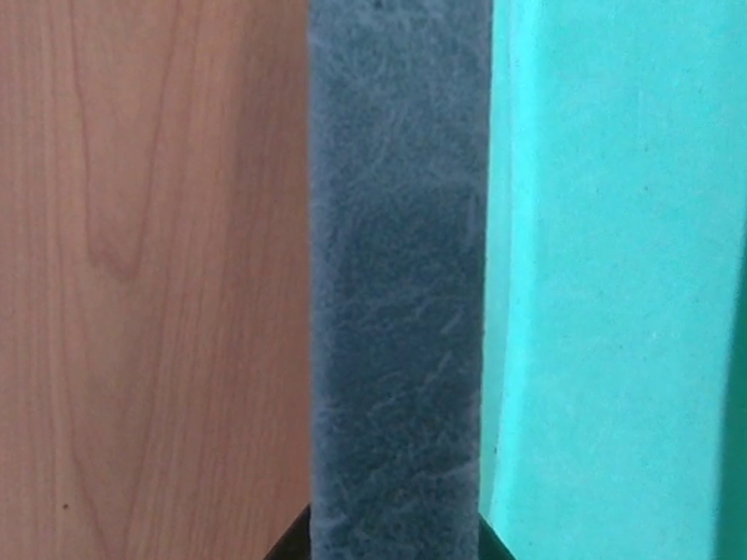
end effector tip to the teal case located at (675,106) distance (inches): 4
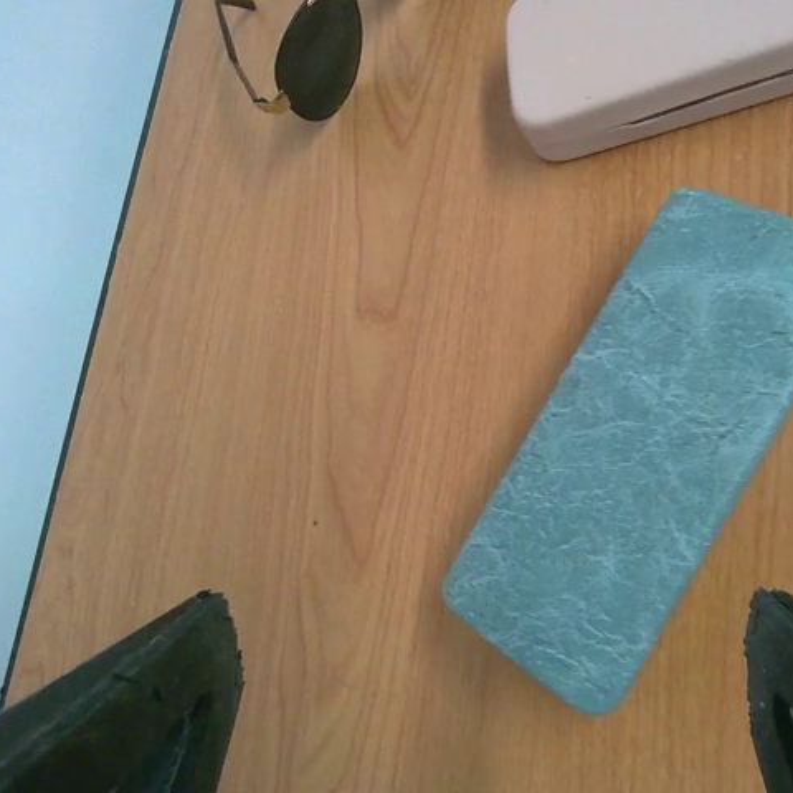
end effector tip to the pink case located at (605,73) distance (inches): 9
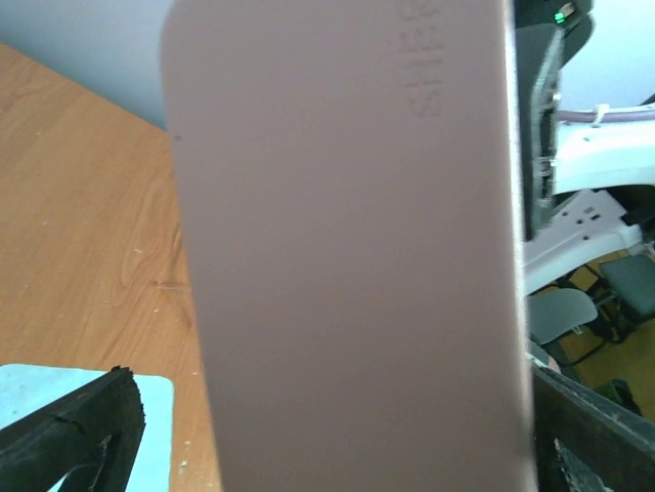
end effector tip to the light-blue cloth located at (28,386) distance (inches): 12
